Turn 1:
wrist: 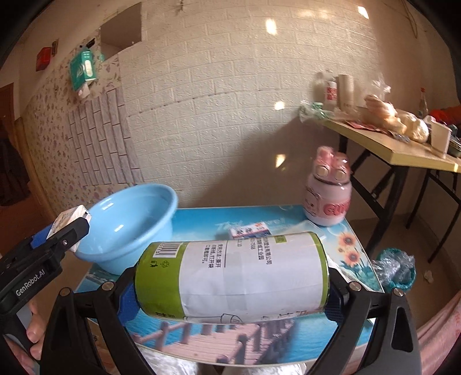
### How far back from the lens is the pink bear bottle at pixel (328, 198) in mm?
309 millimeters

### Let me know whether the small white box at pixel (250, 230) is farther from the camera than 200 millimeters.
yes

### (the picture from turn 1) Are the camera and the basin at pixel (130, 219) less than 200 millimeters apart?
no

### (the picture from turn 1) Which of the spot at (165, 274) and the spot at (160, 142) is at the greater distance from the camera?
the spot at (160, 142)

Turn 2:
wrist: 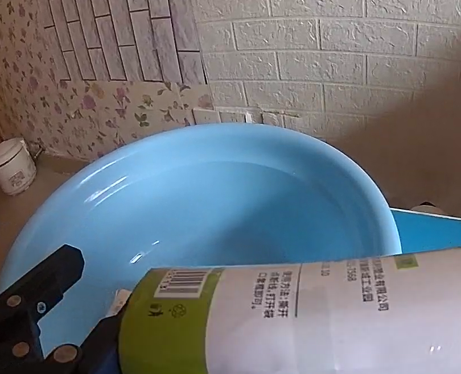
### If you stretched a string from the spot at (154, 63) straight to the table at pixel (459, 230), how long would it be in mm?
857 millimeters

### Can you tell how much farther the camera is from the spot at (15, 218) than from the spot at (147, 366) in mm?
1317 millimeters

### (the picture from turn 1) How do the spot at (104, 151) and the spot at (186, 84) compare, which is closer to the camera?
the spot at (186, 84)

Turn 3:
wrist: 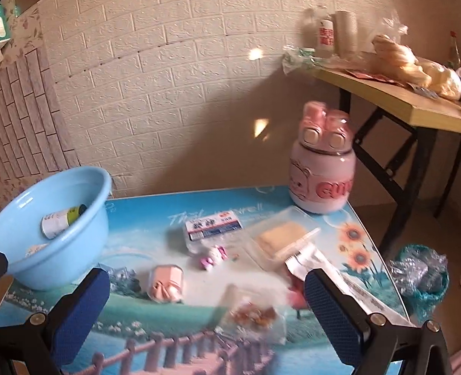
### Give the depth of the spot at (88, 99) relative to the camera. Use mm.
712 millimeters

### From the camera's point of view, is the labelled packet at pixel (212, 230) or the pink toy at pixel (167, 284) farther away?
the labelled packet

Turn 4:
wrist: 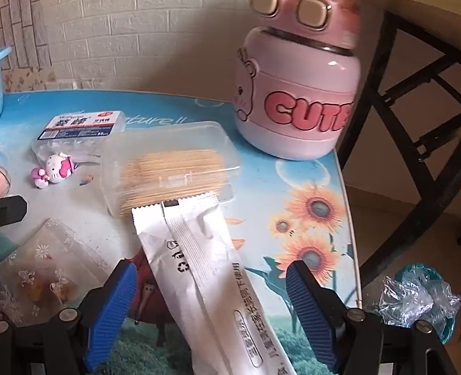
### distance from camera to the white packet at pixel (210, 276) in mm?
116 millimeters

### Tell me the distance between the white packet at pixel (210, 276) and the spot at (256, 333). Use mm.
35 millimeters

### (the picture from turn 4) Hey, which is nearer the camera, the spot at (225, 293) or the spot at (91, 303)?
the spot at (91, 303)

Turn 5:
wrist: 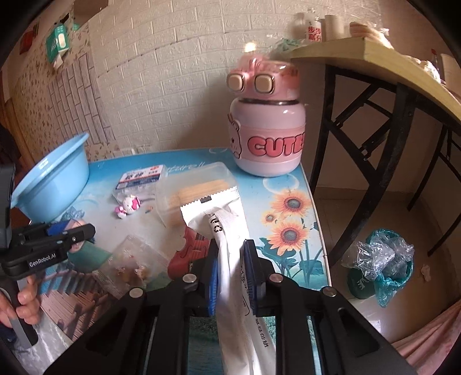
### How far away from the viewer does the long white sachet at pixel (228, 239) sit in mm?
111 millimeters

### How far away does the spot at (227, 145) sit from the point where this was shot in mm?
801 millimeters

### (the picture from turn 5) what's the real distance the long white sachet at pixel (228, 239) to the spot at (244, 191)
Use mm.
118 millimeters

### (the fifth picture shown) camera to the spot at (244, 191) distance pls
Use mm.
222 millimeters

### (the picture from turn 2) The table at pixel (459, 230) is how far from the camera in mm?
259 millimeters

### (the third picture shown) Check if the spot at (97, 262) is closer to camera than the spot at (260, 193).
yes

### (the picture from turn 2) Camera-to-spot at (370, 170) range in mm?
812 millimeters

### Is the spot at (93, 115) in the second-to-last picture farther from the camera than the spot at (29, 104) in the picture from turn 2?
no

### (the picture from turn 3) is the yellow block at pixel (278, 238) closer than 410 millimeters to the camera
yes

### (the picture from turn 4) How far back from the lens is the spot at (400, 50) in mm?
451 millimeters

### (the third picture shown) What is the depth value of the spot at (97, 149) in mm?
833 millimeters

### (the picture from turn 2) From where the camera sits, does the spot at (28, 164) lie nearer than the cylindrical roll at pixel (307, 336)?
no

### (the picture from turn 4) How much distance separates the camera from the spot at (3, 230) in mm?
130 millimeters

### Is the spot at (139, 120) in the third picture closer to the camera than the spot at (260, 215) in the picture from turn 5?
no

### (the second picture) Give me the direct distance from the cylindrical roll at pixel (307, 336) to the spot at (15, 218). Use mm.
1689 millimeters

